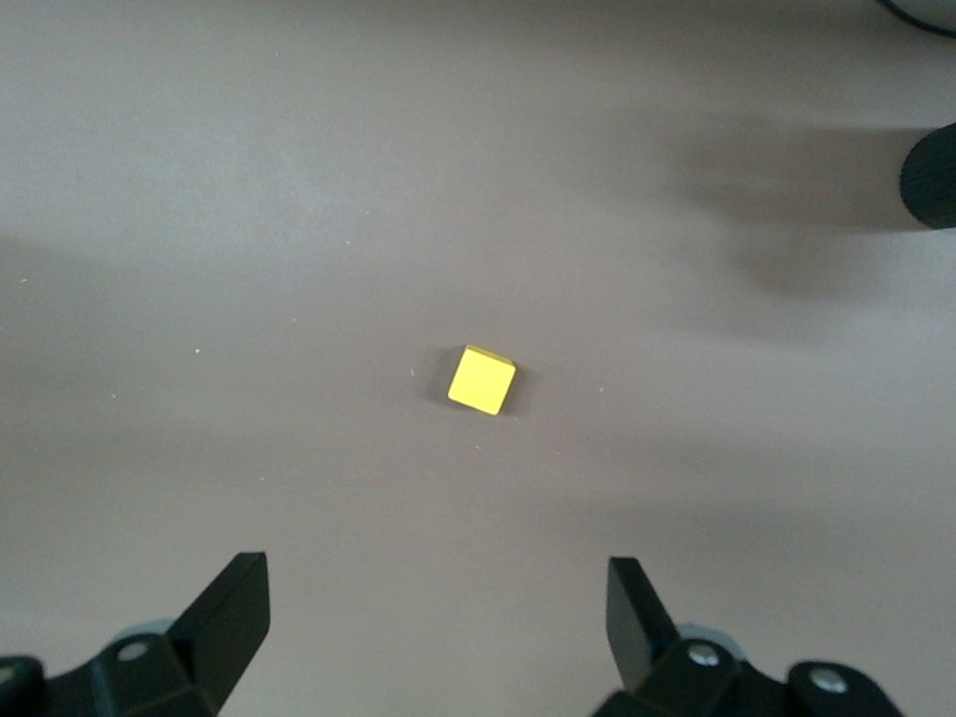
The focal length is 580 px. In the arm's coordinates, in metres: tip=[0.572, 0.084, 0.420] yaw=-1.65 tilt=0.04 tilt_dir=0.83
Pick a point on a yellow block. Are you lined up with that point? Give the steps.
Yellow block: at (483, 377)
Going straight down, the gripper lands at: (479, 387)
Offset right in the image ≈ 0.004 m
Offset up in the image ≈ 0.009 m
Image right, in the arm's axes = (cos(yaw), sin(yaw)) = (cos(-1.65), sin(-1.65)) = (-0.079, -0.997)
Image up, in the arm's axes = (-sin(yaw), cos(yaw)) = (0.997, -0.079)
Move = offset right × image right + offset up × image up = 0.004 × (-0.079, -0.997) + 0.009 × (0.997, -0.079) = (0.009, -0.005) m
Goal = tip + move = (0.572, 0.084) + (0.009, -0.005) = (0.581, 0.079) m
Distance to move = √(0.009² + (-0.005)²) = 0.010 m
Lined up (within 0.02 m)? 0.010 < 0.02, so yes
